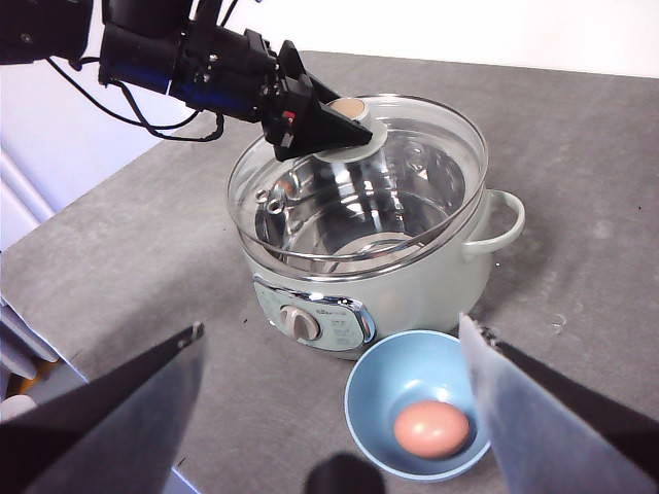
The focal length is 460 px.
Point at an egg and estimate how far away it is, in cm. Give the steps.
Location: (432, 428)
Endpoints: (393, 429), (470, 429)
Apparent span = 470 - 393 = 77 px
Real span ≈ 5.9 cm
Distance from the camera = focal length × real span / apparent span = 460 × 5.9 / 77 = 35.2 cm
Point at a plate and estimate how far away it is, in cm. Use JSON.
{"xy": [371, 386], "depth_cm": 40.0}
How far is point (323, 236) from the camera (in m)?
0.517
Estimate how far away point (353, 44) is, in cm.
97.7
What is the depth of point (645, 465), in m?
0.068
